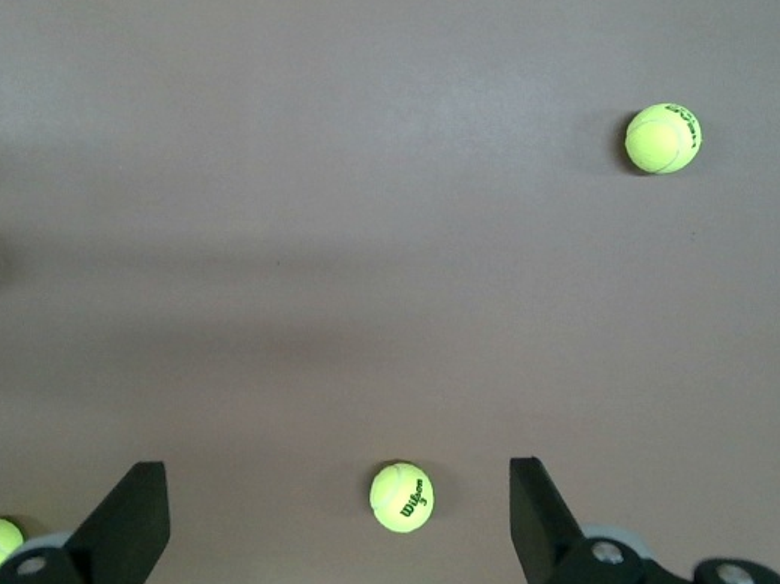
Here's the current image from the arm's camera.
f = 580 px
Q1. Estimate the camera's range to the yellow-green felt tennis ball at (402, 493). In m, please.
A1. Around 0.598 m.

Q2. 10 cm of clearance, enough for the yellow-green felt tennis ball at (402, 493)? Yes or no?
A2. Yes

